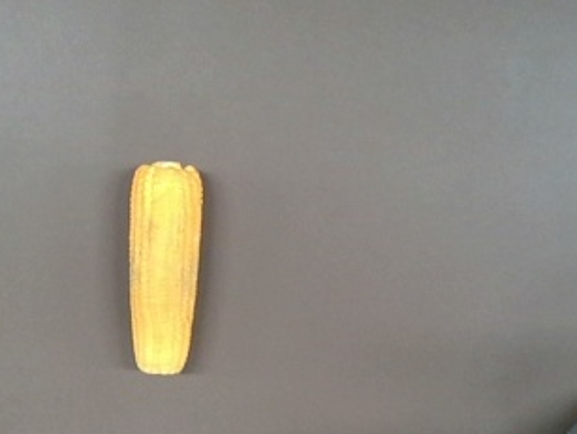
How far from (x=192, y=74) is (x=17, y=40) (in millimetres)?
130

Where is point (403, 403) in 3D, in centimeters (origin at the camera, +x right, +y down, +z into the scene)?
(9.0, 14.7, 57.3)

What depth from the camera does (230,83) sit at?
54.7 cm

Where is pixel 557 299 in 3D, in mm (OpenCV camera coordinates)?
(205, 65, 577)

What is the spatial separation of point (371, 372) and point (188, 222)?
0.19m

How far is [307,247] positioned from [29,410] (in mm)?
256

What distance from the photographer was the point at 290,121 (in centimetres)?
55.2

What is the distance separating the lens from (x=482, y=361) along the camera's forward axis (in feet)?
1.89

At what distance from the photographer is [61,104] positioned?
0.54 m

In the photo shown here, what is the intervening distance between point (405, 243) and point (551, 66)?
0.16m

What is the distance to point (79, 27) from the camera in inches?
21.08

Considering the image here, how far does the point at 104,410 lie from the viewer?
555 mm

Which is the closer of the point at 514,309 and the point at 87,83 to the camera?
the point at 87,83

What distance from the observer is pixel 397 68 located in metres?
0.56

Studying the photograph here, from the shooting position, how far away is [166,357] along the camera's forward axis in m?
0.52

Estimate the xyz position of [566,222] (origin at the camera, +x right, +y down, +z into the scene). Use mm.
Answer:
(208, 6, 574)

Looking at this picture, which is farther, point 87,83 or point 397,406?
point 397,406

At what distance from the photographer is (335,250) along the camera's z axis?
561 mm

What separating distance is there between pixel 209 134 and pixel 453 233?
198 mm

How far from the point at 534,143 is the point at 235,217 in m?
0.23
